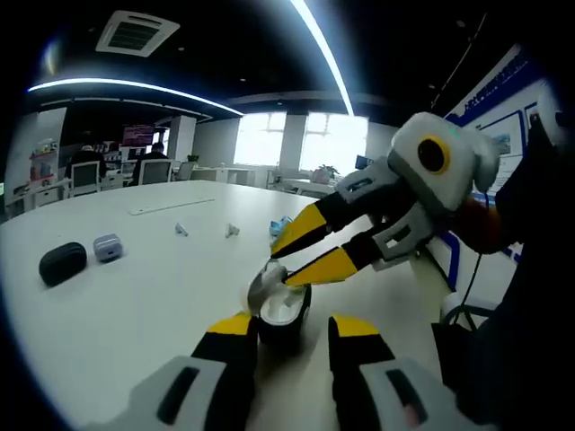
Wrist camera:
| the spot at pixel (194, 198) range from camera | 554 mm |
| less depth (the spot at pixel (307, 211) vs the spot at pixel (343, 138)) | the spot at pixel (307, 211) |
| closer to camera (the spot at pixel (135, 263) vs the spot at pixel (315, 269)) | the spot at pixel (315, 269) |
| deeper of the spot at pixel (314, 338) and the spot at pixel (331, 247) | the spot at pixel (331, 247) |
